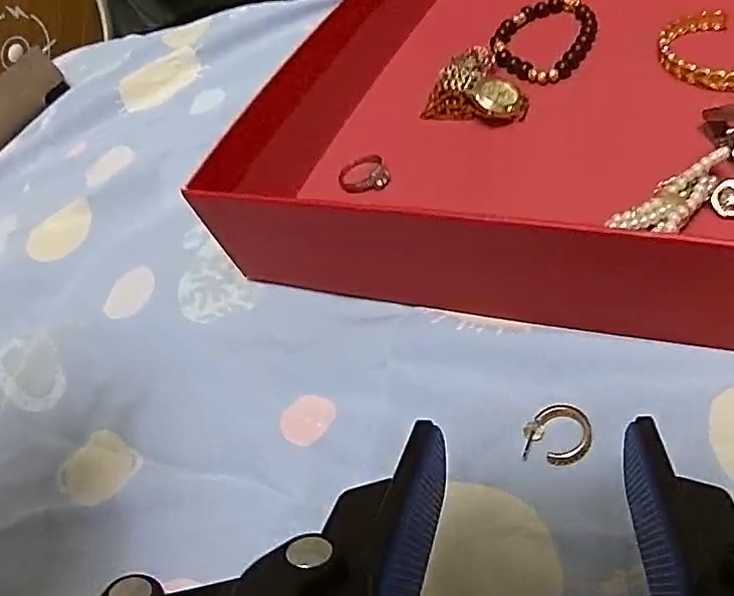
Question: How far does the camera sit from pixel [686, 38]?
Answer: 246 millimeters.

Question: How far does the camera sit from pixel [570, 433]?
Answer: 161 millimeters.

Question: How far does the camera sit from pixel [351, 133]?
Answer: 279 millimeters.

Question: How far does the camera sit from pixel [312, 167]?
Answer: 271 millimeters.

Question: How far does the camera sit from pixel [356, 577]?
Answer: 80 millimeters.

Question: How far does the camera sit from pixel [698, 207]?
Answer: 180 millimeters.

